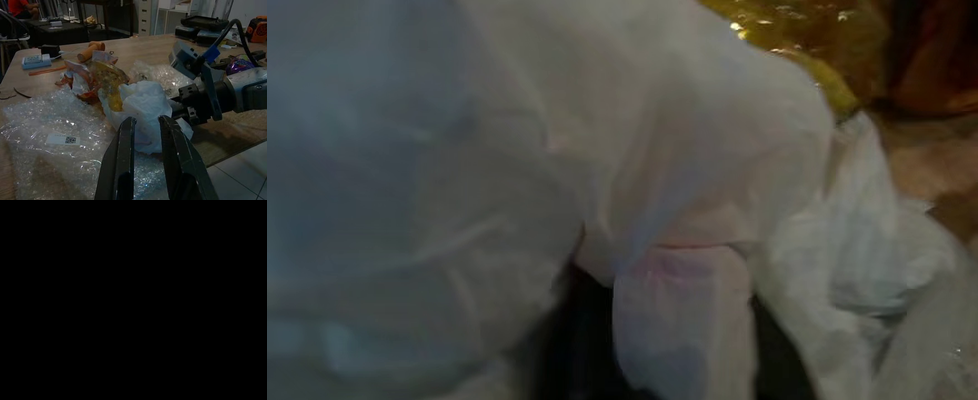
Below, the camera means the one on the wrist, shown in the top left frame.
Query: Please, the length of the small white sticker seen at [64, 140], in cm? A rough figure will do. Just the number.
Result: 4
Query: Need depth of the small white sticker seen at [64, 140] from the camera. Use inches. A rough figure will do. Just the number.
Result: 9
